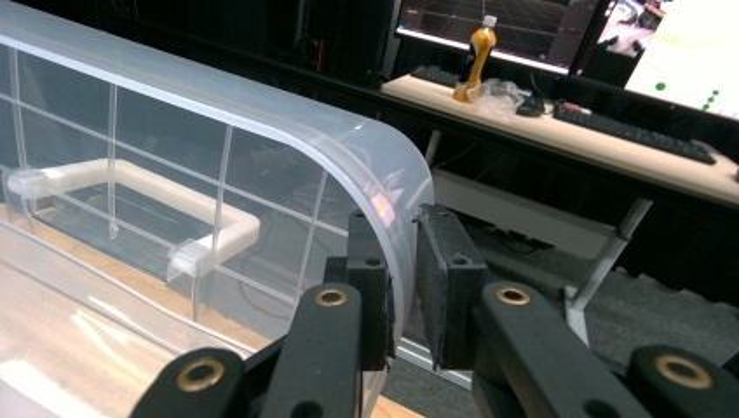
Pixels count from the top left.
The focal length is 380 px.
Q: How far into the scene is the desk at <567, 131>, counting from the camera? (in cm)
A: Depth: 102 centimeters.
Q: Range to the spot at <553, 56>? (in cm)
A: That's 123 centimeters.
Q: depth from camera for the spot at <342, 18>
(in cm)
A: It's 165 centimeters away.
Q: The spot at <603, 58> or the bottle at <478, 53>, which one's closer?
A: It looks like the bottle at <478, 53> is nearer.
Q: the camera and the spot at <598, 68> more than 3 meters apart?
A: No
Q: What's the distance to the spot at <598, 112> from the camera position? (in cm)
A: Its depth is about 133 centimeters.
